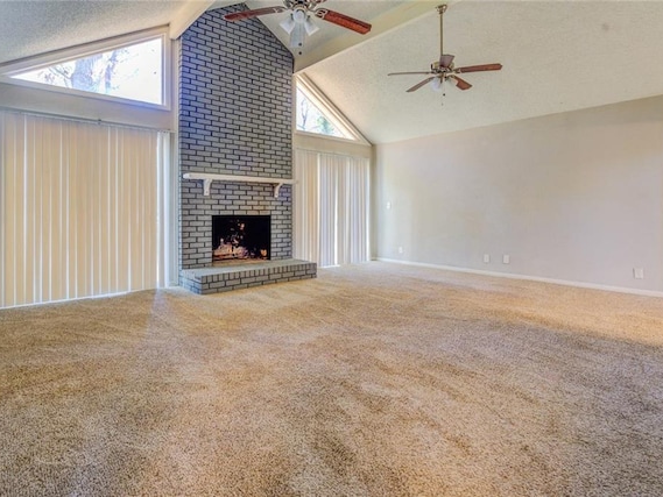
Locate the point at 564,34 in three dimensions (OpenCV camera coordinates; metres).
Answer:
(2.56, -2.36, 4.29)

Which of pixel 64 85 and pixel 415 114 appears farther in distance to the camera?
pixel 415 114

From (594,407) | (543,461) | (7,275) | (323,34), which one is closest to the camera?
(543,461)

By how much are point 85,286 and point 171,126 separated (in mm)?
2341

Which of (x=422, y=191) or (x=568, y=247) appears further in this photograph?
(x=422, y=191)

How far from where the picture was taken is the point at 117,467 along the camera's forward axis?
1.54 meters

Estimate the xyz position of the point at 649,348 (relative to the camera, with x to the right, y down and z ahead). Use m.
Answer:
(2.45, 0.77, 3.01)

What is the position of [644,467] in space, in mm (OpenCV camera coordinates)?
(1276, 892, 1590)

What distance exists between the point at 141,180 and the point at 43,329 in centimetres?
226

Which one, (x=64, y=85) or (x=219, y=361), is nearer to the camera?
(x=219, y=361)

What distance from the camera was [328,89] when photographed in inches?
272

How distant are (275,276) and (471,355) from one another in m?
3.26

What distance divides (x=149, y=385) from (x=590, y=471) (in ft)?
7.32

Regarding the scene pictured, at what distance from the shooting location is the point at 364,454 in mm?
1649

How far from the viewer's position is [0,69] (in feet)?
12.9

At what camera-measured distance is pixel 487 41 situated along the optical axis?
15.5 ft

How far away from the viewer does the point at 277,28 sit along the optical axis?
234 inches

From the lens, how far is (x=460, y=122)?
6.53 m

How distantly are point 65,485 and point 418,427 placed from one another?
58.5 inches

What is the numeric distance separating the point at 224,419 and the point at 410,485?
953 millimetres

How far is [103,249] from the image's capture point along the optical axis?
15.3ft

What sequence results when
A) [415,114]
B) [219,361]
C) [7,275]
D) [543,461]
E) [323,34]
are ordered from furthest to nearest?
[415,114] > [323,34] > [7,275] > [219,361] > [543,461]

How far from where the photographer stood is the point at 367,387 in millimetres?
2301
